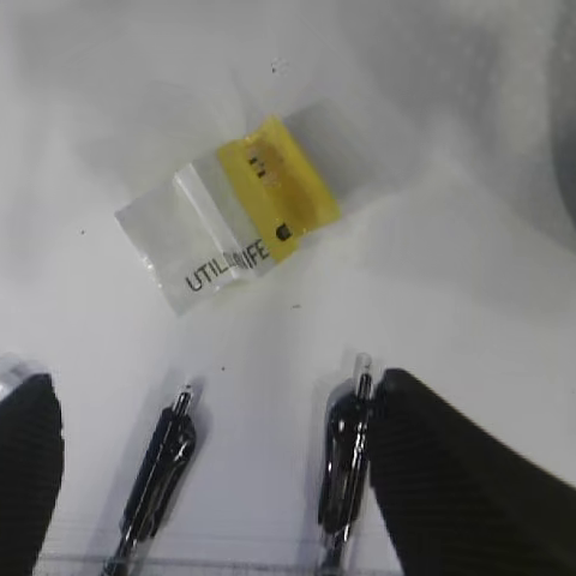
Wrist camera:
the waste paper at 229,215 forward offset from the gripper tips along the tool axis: 6 centimeters
